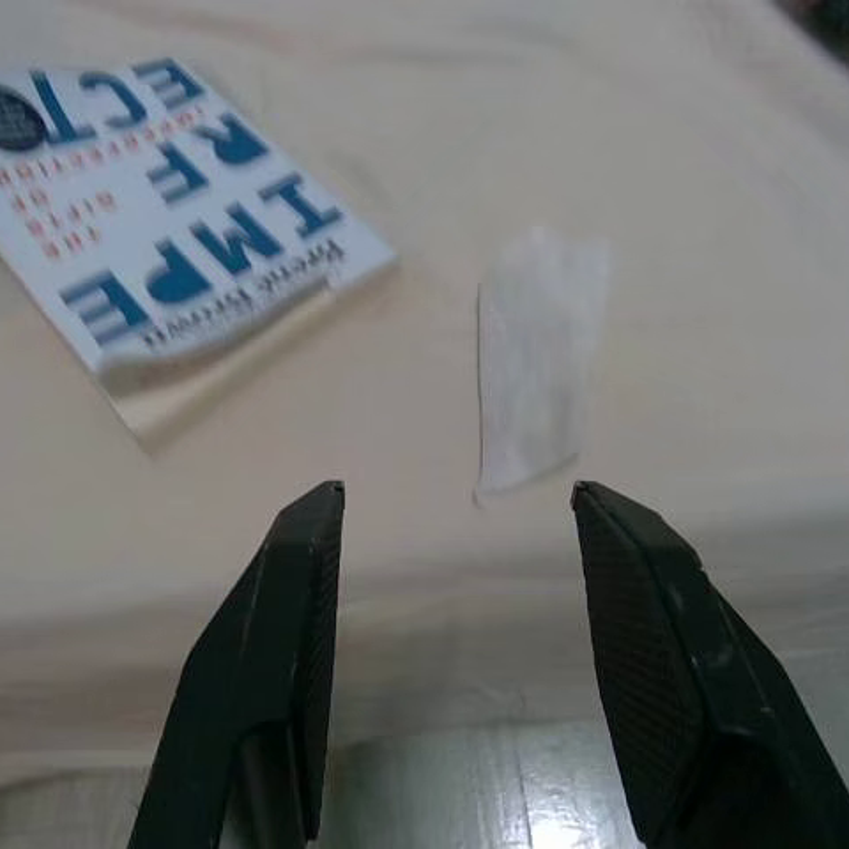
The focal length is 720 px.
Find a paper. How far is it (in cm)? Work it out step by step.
Pixel: (538, 354)
Opposite edges: (477, 362), (589, 363)
Size in pixels = √((589 - 477)² + (363 - 362)²) = 112 px
Real size ≈ 4.6 cm
Depth = focal length · real size / size in pixels = 720 · 4.6 / 112 = 29.6 cm
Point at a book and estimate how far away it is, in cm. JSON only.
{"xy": [154, 232], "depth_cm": 32.9}
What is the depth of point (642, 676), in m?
0.080
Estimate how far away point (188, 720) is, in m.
0.066
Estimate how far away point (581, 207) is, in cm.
34.1
